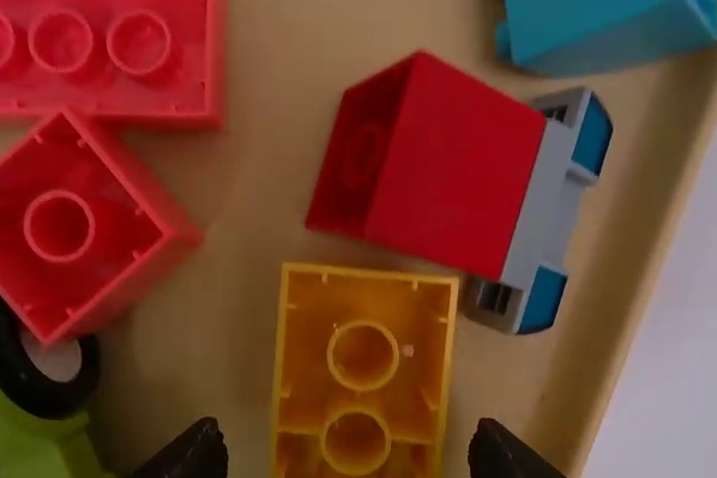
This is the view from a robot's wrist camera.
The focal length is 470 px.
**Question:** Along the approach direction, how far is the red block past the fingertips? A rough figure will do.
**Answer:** around 10 mm

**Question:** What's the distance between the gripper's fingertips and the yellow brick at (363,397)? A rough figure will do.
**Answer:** around 13 mm

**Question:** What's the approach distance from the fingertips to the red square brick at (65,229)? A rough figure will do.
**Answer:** around 16 mm

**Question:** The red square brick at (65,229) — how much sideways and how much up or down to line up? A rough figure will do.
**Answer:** left: 55 mm, then up: 40 mm

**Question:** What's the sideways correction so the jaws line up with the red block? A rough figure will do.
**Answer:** right: 19 mm

